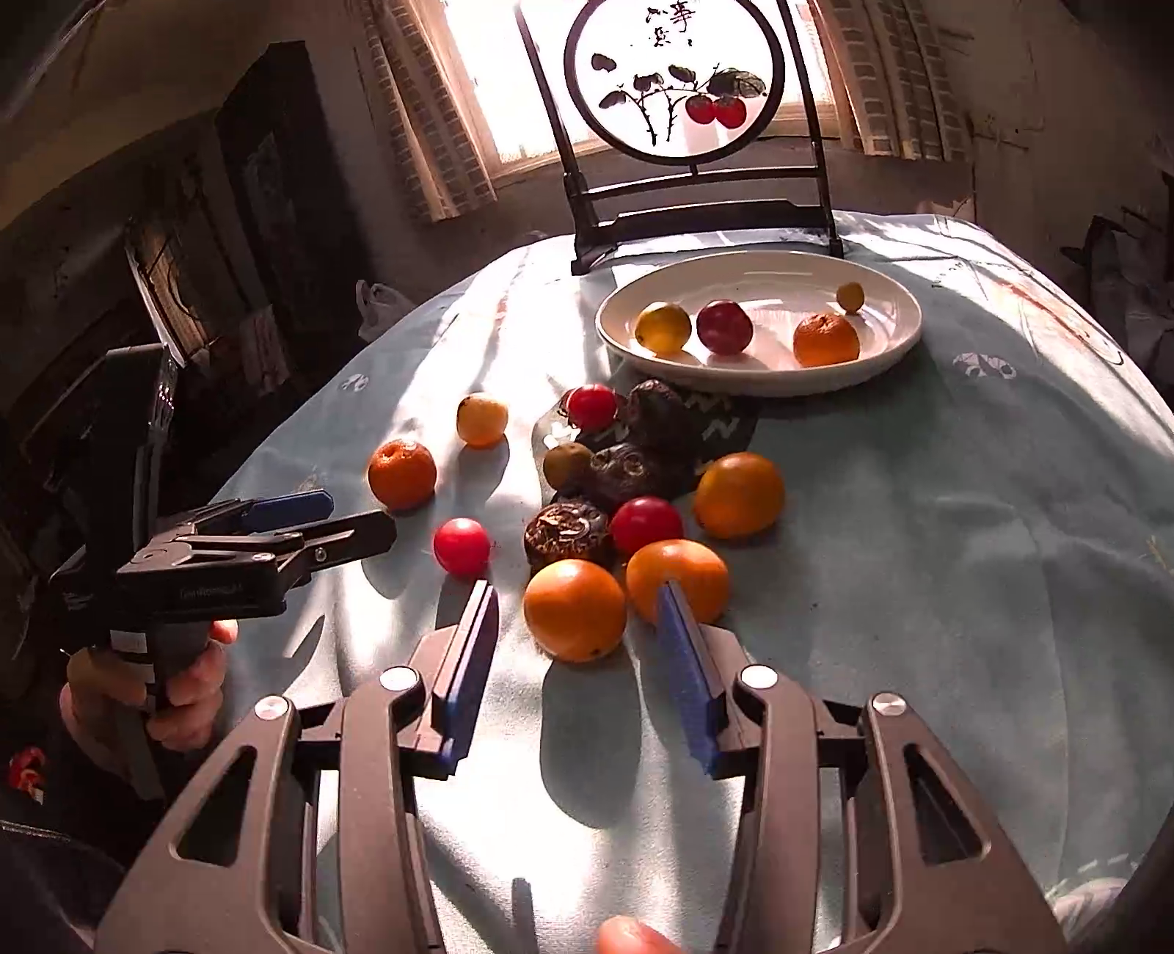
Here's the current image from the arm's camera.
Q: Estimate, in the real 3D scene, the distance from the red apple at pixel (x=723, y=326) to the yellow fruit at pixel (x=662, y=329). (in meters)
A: 0.044 meters
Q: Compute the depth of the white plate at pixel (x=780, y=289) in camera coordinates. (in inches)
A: 14.6 inches
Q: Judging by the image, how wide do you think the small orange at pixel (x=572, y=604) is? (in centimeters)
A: 3.7 centimeters
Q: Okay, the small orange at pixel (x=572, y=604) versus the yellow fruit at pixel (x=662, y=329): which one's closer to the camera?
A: the small orange
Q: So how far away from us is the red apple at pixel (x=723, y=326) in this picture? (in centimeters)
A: 28.2 centimeters
